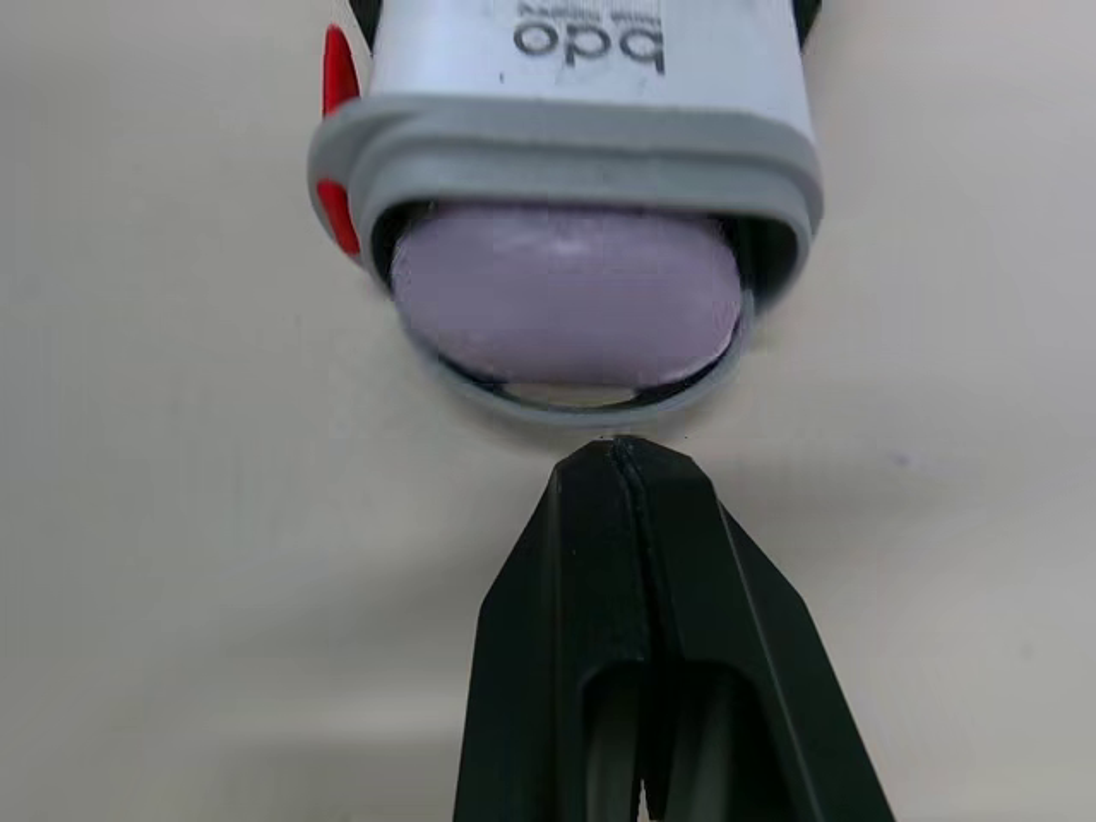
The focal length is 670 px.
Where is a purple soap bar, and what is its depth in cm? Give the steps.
Position in the image: (553, 295)
Edges: (395, 288), (740, 303)
Apparent size = sqrt((740 - 395)^2 + (303 - 288)^2) = 345 px
True size: about 4.7 cm
Distance from the camera = focal length * true size / apparent size = 670 * 4.7 / 345 = 9.1 cm
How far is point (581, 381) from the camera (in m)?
0.094
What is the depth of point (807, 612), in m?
0.066
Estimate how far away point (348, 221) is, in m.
0.097
